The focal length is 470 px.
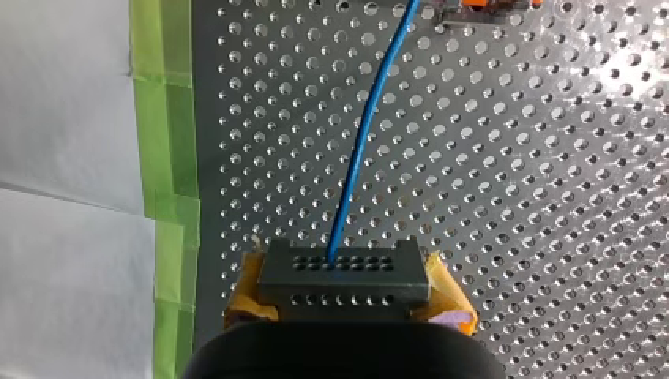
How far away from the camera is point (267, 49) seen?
357 mm

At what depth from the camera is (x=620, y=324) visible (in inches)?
15.20

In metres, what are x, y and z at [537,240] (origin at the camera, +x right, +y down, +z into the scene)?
(0.157, 0.030, 0.373)

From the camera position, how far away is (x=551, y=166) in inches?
14.01

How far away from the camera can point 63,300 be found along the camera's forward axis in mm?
481

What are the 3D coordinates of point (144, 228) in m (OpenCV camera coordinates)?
(-0.172, 0.023, 0.427)

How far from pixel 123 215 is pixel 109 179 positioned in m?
0.034

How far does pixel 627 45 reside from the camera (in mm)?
319

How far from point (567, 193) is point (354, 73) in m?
0.185

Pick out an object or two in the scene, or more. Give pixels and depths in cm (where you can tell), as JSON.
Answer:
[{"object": "table", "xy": [553, 198], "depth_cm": 36.1}, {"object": "connector", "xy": [343, 272]}, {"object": "clip", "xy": [475, 3]}]

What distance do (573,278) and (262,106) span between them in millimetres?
281

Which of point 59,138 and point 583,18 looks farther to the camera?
point 59,138

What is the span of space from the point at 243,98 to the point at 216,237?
12.5 cm

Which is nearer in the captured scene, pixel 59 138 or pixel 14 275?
pixel 59 138

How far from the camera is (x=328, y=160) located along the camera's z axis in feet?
1.240

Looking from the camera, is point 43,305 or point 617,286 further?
point 43,305

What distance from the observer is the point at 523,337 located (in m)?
0.403

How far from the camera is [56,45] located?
0.383 metres
